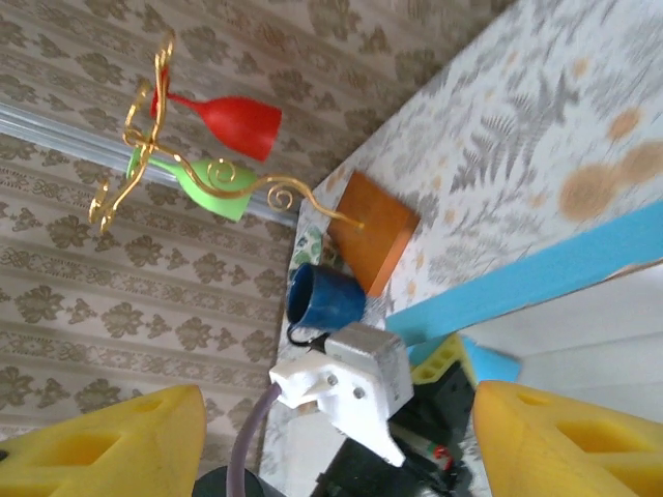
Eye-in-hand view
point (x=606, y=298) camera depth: 0.278m
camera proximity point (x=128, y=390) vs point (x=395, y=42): point (x=395, y=42)
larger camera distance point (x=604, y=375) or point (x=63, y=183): point (x=63, y=183)
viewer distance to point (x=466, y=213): 0.429m
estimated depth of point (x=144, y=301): 0.788m
